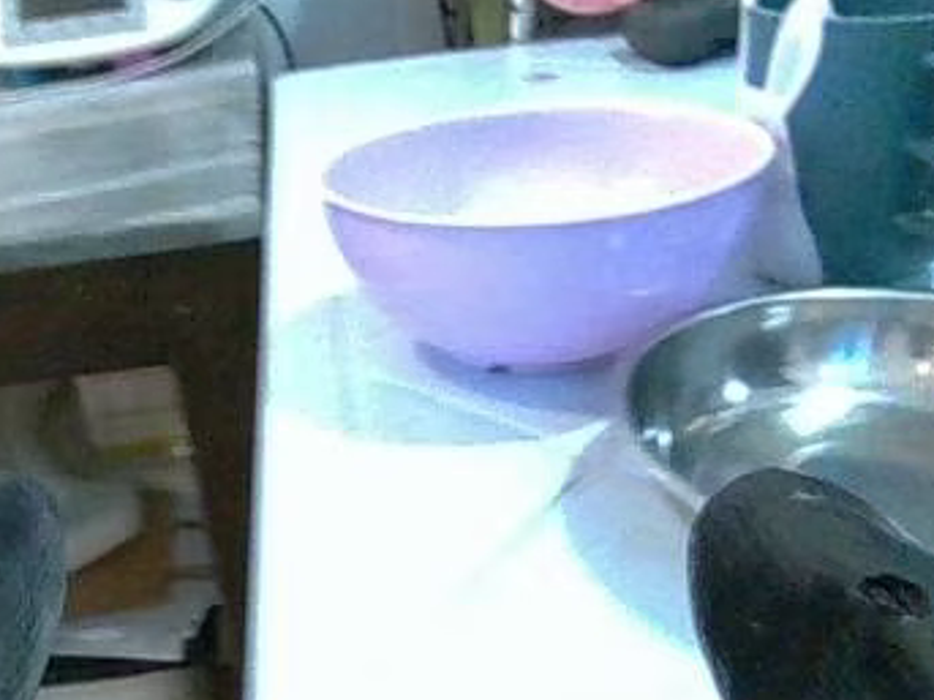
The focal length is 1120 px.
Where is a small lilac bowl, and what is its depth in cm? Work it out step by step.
Location: (526, 241)
Edges: (346, 256), (753, 220)
Size in pixels = √((753 − 346)² + (256 − 220)²) = 409 px
Physical size ≈ 11.9 cm
Distance = focal length × physical size ÷ size in pixels = 1120 × 11.9 ÷ 409 = 32.6 cm
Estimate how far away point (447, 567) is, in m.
0.274
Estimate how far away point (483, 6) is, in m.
1.037
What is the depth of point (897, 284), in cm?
36.8
